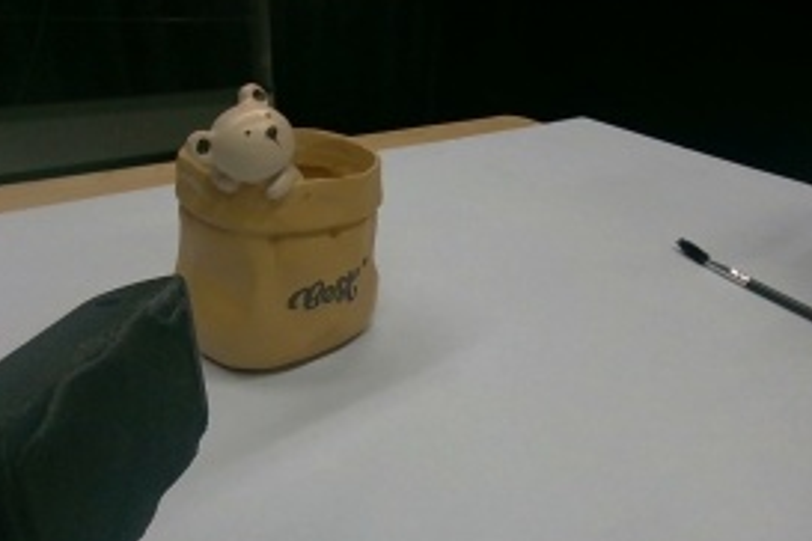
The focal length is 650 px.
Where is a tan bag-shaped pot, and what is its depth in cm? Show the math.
Position in the image: (275, 257)
Endpoints: (179, 248), (373, 248)
Apparent size = 373 - 179 = 194 px
Physical size ≈ 7.3 cm
Distance = focal length * physical size / apparent size = 650 * 7.3 / 194 = 24.5 cm
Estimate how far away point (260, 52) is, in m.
1.765
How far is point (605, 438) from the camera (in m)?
0.247
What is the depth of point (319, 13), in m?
2.298
